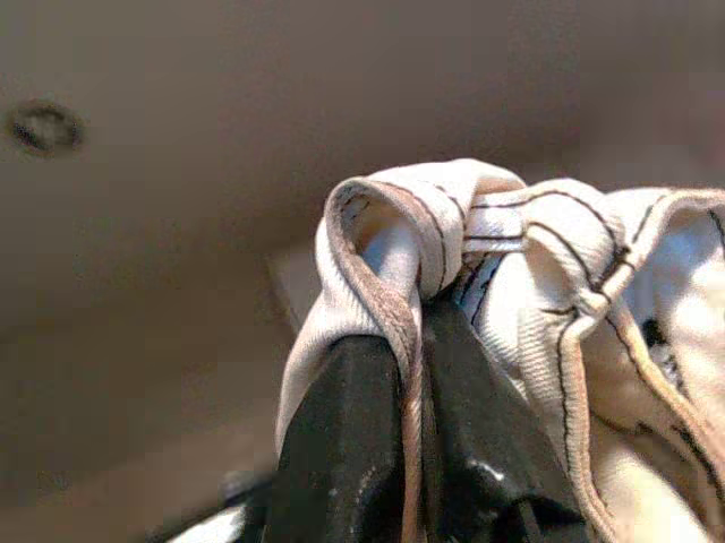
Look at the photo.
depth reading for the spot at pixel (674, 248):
3.8 inches.
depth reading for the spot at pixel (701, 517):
3.4 inches.
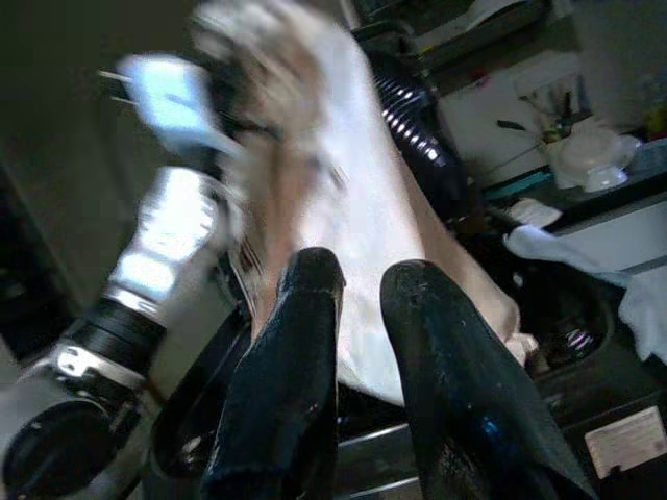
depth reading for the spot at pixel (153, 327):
12.0 inches.
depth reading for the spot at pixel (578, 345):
15.8 inches.
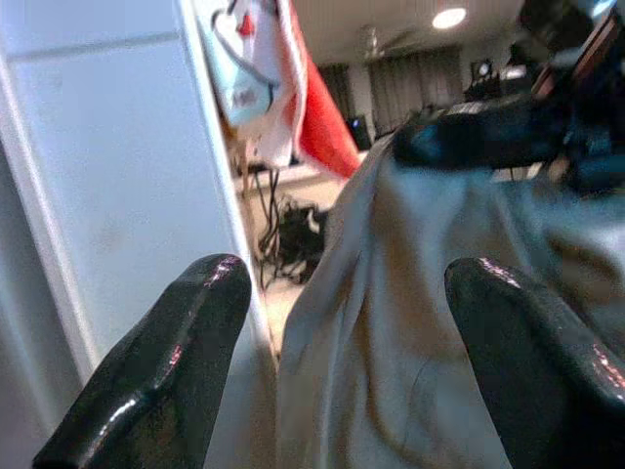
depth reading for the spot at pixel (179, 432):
2.5 inches.
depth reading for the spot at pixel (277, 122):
17.2 inches.
